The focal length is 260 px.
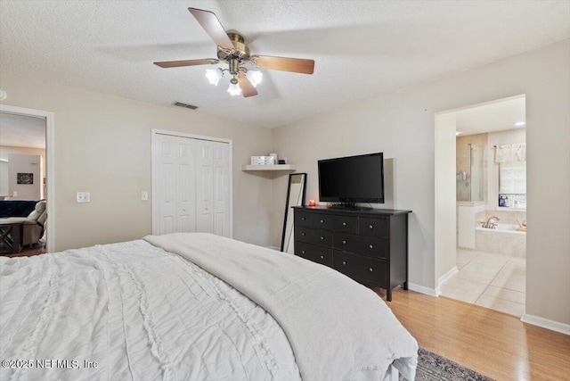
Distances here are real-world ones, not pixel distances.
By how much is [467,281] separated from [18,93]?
5.44 metres

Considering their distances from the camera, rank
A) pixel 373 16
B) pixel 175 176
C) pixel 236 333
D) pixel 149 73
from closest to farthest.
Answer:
pixel 236 333, pixel 373 16, pixel 149 73, pixel 175 176

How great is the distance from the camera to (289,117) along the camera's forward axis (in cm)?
416

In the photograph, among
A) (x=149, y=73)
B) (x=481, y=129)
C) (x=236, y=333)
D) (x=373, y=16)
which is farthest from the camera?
(x=481, y=129)

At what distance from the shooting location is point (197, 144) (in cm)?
394

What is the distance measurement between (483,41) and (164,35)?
2476 mm

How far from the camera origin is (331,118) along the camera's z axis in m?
3.86

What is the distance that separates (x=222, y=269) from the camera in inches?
53.0

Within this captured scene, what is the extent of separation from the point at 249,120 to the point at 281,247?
7.28 ft

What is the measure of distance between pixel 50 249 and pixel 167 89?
84.4 inches

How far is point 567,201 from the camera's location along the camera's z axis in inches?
82.0

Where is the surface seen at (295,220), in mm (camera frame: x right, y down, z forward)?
(147, 436, 3758)

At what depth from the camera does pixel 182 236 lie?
89.8 inches

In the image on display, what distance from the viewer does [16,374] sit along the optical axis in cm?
65

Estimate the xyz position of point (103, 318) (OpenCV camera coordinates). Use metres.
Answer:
(-0.64, 0.45, 0.92)

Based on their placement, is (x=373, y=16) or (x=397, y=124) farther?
(x=397, y=124)

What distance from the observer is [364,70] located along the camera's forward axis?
2.56m

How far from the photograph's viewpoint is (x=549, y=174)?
7.11 ft

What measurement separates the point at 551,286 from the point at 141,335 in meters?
3.01

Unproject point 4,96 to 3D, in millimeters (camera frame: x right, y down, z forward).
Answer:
(-2750, -918, 2562)

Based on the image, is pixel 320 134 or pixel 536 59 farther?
pixel 320 134

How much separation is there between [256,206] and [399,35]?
11.1 ft

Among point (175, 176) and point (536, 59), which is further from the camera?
point (175, 176)
